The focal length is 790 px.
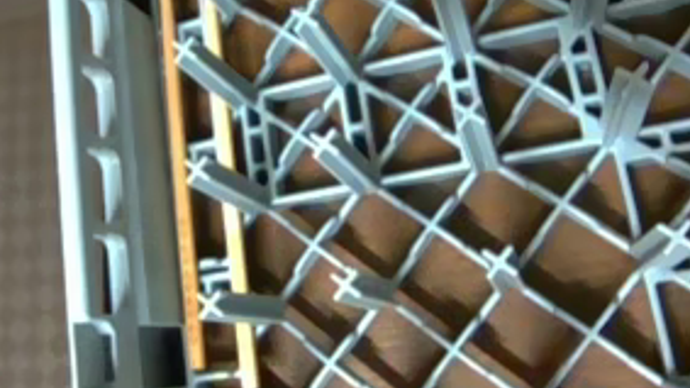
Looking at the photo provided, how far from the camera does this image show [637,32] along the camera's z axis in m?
0.362

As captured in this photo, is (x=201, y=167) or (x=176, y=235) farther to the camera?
(x=176, y=235)

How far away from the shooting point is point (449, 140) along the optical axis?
0.368 m

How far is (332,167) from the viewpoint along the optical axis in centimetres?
32.0

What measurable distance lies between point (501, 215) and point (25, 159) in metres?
0.261

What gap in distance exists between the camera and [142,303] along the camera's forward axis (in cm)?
34.7

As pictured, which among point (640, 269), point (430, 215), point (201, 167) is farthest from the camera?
point (430, 215)

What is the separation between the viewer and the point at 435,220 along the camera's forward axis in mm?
361

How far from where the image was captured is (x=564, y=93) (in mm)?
364

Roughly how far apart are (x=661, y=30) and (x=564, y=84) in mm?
44

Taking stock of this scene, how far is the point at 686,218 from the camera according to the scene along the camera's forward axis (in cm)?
34.1

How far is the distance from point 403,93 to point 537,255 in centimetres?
9.3

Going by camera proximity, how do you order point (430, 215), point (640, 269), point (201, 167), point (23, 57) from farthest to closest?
point (23, 57) → point (430, 215) → point (640, 269) → point (201, 167)

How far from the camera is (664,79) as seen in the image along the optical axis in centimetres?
35.5

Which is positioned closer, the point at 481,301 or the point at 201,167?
the point at 201,167

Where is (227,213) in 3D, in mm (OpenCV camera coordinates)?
(-57, 9, 377)

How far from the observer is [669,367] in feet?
1.099

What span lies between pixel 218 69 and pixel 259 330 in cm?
12.4

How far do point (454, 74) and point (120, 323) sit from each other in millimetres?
186

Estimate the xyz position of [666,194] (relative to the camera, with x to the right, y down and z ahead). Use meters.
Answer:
(0.127, 0.000, 0.349)

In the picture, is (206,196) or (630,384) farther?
(206,196)

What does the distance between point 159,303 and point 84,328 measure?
5.8 cm

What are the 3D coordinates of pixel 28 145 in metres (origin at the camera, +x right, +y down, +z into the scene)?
(-0.184, -0.028, 0.435)
